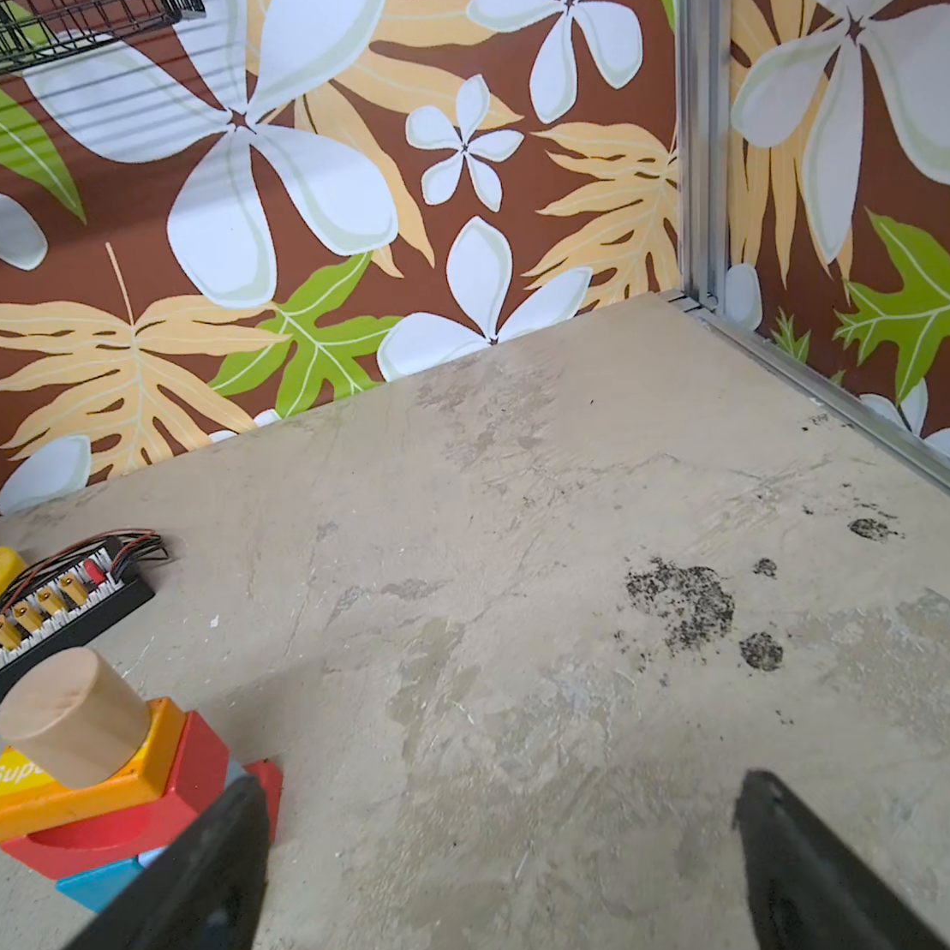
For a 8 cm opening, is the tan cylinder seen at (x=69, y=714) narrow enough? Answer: Yes
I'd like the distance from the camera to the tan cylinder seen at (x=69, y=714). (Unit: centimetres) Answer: Approximately 16.7 cm
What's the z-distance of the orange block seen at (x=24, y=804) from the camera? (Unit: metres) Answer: Approximately 0.182 m
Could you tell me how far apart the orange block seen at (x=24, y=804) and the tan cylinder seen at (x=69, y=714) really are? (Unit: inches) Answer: Approximately 1.8 in
